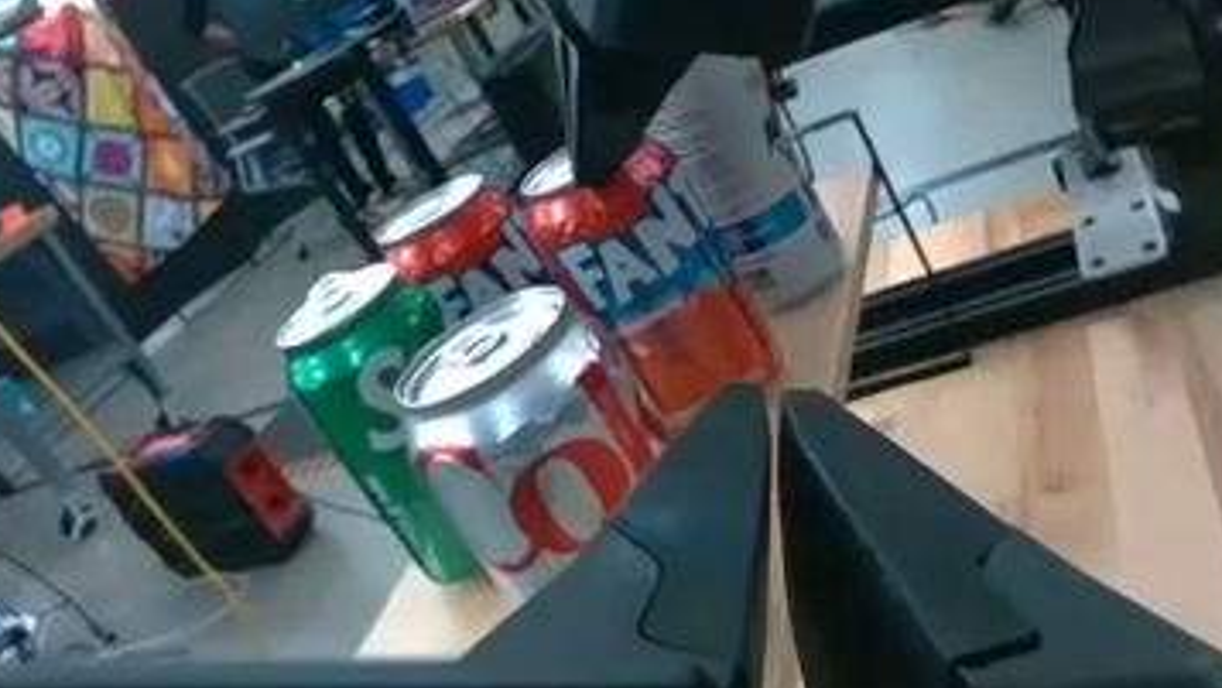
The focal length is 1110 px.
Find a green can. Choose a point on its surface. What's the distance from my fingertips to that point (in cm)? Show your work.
Where the fingertips would meet: pixel (773, 433), depth ~ 11.0 cm
Green can: pixel (361, 326), depth ~ 40.5 cm
Forward = object depth - fingertip depth = 40.5 - 11.0 = 29.5 cm
Right of the fingertips ~ -12.3 cm
Down from the fingertips ~ 1.3 cm
Total distance = sqrt(forward**2 + right**2 + down**2) = sqrt(29.5**2 + (-12.3)**2 + 1.3**2) = 32.0 cm
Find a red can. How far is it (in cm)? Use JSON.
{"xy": [460, 248], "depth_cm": 47.0}
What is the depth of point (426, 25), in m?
4.573
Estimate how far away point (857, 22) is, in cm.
104.8
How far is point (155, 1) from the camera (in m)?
4.782
